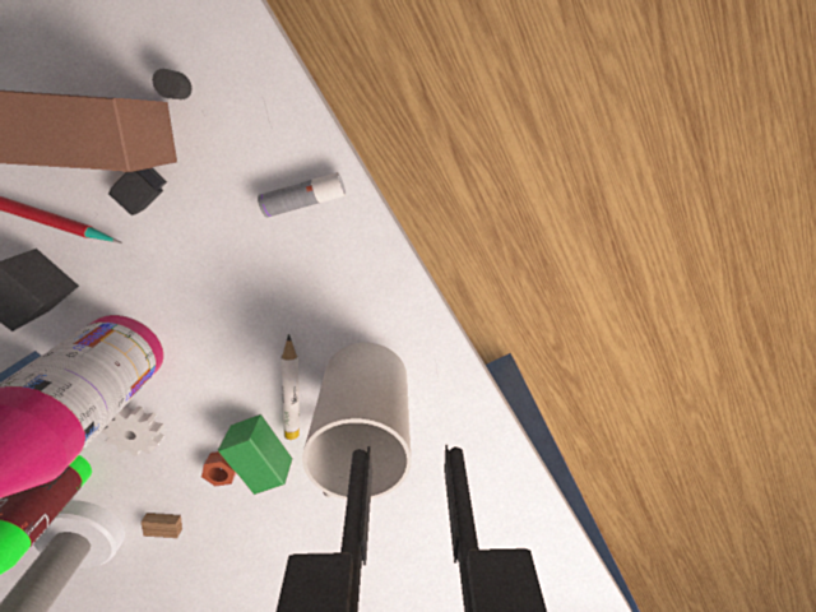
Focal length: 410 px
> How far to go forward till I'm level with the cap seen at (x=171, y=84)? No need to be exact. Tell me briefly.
About 23 centimetres.
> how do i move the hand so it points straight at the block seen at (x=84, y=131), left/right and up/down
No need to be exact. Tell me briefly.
19 centimetres left and 8 centimetres up, roughly.
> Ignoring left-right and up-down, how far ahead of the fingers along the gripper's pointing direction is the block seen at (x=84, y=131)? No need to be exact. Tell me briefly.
The block seen at (x=84, y=131) is 18 centimetres ahead.
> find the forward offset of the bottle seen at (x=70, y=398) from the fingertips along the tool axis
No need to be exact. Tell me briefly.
12 centimetres along the approach axis.
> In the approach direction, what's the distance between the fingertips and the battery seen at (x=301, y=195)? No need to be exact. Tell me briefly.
I'd say 22 centimetres.
